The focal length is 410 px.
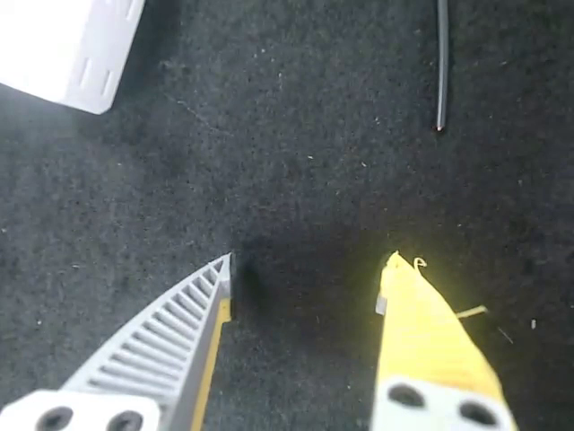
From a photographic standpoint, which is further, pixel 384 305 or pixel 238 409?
pixel 238 409

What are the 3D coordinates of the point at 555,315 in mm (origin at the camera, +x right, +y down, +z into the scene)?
(82, 31, 120)

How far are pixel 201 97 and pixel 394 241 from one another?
0.07 m

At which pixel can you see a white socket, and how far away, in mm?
(66, 45), 100 mm

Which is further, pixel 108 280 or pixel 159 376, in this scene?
pixel 108 280

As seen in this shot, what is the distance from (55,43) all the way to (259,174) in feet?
0.20

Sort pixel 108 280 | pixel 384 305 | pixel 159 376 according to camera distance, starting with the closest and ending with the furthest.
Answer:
1. pixel 159 376
2. pixel 384 305
3. pixel 108 280

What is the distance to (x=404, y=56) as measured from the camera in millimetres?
114

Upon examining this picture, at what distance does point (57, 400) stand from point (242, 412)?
0.07 m

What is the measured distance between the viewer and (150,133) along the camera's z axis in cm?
12.1

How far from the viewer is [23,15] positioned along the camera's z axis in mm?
99

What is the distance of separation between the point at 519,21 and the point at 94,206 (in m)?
0.13

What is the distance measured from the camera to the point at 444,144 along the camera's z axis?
0.12 metres

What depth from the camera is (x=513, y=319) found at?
121 millimetres

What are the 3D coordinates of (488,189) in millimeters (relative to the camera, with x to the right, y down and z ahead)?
(61, -6, 117)

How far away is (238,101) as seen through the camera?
118 mm

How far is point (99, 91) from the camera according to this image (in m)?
0.11

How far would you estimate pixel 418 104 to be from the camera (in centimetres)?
11.6
